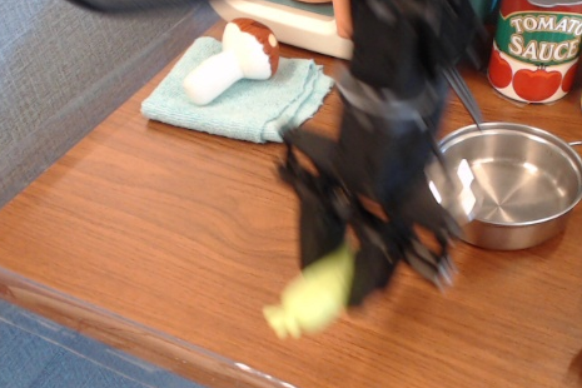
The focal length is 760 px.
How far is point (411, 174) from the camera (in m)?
0.346
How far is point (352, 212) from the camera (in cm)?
35.1
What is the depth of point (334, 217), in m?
0.366
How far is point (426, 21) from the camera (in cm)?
28.8
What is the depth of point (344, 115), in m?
0.321
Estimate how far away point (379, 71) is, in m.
0.300
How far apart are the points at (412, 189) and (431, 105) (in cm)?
3.8
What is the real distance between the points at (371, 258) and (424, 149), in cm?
5.5
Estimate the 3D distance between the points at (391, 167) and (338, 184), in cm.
2.6
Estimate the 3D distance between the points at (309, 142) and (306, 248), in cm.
5.2
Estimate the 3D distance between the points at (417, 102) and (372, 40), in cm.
3.1
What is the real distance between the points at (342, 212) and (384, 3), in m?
0.102
